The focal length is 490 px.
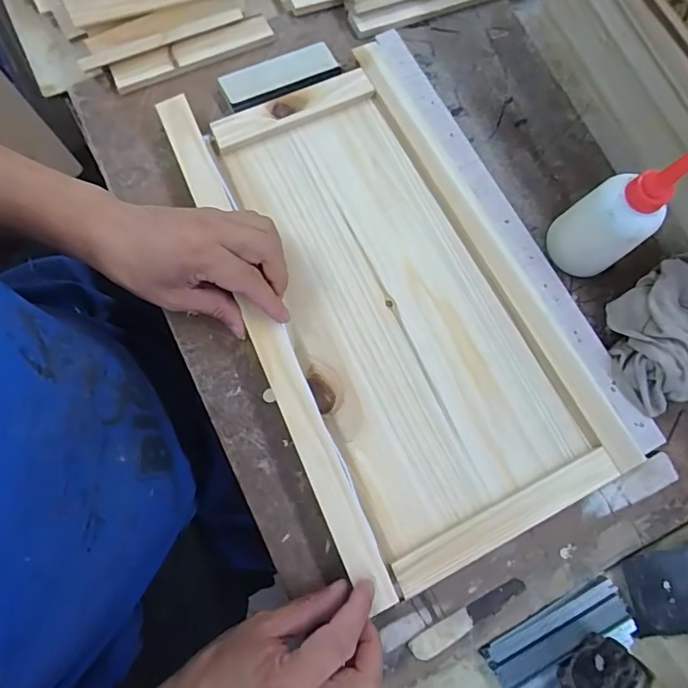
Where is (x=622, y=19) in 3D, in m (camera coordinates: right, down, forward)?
(0.249, -0.291, 0.443)

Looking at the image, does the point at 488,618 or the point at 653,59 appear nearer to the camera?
the point at 488,618

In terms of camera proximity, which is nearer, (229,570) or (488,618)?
(488,618)

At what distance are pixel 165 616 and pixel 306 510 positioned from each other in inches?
6.52

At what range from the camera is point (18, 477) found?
0.269m

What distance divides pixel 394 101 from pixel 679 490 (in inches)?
17.10

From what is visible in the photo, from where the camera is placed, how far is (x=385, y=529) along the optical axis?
39.2 centimetres

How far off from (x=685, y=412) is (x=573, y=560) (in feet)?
0.550

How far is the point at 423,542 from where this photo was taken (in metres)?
0.391

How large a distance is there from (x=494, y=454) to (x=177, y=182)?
36.8 cm

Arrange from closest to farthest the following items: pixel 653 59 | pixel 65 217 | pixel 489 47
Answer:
pixel 65 217 < pixel 653 59 < pixel 489 47

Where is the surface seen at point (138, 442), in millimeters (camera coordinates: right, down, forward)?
(-163, 78, 391)

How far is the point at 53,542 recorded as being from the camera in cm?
29.8

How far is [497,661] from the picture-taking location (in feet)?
1.266

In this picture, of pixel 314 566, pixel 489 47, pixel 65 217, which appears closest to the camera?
pixel 65 217

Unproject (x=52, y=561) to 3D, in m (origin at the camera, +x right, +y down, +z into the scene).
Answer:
(-0.177, 0.132, 0.299)

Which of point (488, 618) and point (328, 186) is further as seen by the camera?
point (328, 186)

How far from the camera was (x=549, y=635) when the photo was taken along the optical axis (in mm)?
394

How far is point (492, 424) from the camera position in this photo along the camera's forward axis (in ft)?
1.387

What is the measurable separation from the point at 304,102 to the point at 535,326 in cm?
29.3

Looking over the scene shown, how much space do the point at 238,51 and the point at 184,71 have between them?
0.058 metres

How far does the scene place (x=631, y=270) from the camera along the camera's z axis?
1.568ft

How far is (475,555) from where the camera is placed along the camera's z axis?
1.269 feet
